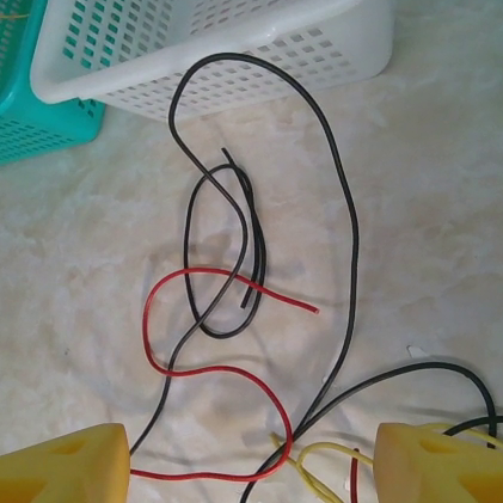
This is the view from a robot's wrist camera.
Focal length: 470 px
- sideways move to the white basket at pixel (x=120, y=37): 10.3 cm to the left
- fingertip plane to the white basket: 35.1 cm
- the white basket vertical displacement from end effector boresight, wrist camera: 7.7 cm up
